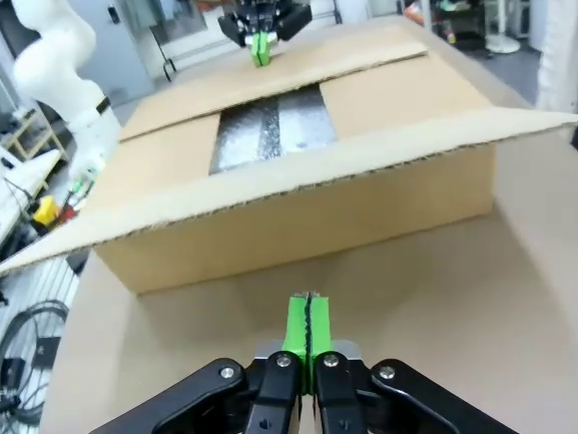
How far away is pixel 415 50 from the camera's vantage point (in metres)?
0.322

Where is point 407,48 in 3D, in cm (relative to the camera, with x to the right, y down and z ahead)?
(12.1, -17.2, 33.0)

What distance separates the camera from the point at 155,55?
3.757 meters

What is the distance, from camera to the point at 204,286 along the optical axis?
319 millimetres

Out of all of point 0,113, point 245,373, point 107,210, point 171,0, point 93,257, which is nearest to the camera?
point 245,373

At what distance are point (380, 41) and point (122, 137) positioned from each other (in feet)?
0.991

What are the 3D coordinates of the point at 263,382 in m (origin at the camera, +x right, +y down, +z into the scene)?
(-0.007, 0.047, 0.095)

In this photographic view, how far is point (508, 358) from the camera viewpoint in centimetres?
20.0

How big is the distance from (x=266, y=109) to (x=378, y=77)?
0.402 feet

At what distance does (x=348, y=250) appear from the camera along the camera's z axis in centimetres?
30.7

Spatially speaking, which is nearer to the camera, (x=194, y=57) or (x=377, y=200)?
(x=377, y=200)

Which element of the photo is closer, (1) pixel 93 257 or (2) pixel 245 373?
(2) pixel 245 373

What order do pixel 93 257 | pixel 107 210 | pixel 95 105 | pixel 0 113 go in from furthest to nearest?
1. pixel 0 113
2. pixel 95 105
3. pixel 93 257
4. pixel 107 210

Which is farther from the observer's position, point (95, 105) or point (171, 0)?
point (171, 0)

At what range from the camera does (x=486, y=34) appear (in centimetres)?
235.7

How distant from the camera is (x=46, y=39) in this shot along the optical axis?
556 mm

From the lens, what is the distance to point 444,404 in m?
0.081

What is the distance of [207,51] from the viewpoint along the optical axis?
12.782ft

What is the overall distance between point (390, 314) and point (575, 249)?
17.4cm

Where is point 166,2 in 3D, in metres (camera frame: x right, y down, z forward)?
(-1.306, -2.290, 3.244)

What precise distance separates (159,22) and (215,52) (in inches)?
30.85

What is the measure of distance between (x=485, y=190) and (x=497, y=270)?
68 mm

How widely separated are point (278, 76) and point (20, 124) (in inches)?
134.16
